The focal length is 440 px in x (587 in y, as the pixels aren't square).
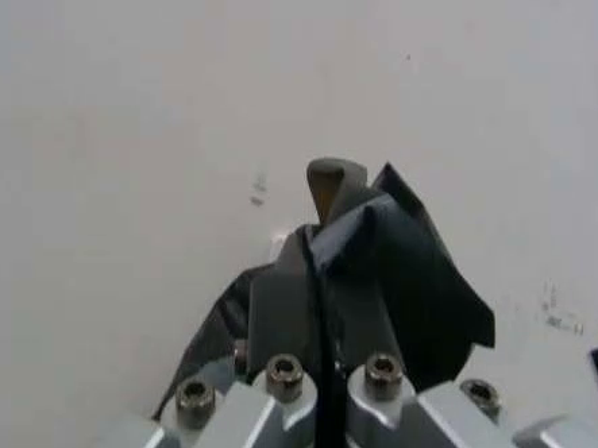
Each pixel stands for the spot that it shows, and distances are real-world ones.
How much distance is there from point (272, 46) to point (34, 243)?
280 millimetres

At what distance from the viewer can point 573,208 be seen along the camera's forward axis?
0.737 meters

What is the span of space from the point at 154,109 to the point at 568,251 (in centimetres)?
66.2

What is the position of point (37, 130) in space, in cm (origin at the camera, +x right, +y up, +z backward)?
(-23.2, 6.3, -37.5)

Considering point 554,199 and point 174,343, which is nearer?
point 174,343

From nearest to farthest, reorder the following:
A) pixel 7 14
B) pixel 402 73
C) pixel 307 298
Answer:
pixel 307 298, pixel 7 14, pixel 402 73

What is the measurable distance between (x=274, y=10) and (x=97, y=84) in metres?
0.193

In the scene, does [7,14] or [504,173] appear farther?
[504,173]

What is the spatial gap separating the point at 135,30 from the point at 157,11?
0.025 meters

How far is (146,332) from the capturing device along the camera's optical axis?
0.427 meters

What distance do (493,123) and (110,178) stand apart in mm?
513

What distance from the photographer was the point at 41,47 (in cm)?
37.5

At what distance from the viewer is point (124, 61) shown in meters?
0.411

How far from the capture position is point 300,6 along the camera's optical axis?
1.623ft

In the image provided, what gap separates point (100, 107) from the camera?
40.1 centimetres

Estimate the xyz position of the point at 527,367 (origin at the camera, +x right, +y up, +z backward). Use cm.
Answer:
(34.8, -16.6, -69.1)

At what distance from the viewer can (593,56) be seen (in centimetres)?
75.8

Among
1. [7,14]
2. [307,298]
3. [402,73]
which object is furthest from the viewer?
[402,73]

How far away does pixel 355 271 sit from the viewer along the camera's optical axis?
0.130m

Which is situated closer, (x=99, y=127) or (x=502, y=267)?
(x=99, y=127)

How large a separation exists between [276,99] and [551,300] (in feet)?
1.697

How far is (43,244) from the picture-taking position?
1.243 ft

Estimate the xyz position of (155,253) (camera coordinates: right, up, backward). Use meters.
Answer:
(-0.144, -0.022, -0.430)
